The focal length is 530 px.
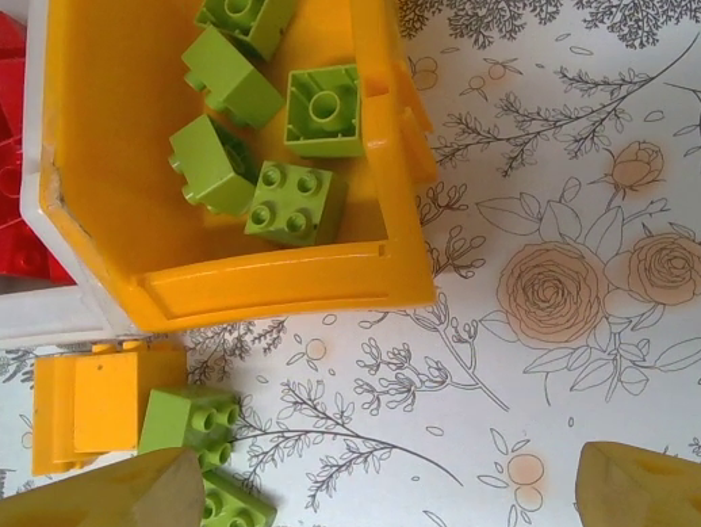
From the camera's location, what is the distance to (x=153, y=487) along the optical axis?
78 millimetres

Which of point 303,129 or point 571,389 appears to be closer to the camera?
point 571,389

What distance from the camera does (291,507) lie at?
0.216 metres

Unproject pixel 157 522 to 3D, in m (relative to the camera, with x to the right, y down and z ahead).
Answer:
(-0.028, 0.038, 0.079)

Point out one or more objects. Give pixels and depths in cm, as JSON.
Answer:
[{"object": "orange-yellow bin", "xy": [271, 289], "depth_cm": 19.0}, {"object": "green lego", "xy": [230, 526], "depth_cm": 20.9}]

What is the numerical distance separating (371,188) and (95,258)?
107 mm

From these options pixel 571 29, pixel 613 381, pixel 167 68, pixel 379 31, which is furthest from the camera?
pixel 167 68

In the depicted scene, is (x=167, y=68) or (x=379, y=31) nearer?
(x=379, y=31)

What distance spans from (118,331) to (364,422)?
0.105 m

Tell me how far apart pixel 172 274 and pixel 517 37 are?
0.544 feet

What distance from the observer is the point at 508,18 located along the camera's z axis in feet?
0.709

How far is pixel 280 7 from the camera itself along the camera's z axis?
9.27 inches

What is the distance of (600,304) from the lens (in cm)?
18.7

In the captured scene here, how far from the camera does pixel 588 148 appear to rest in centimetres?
19.7

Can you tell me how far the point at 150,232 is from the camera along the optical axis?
21.1 cm

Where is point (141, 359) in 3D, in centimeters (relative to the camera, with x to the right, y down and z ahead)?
(-8.4, 3.9, 21.9)

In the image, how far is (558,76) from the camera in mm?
205

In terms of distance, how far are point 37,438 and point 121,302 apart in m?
0.072
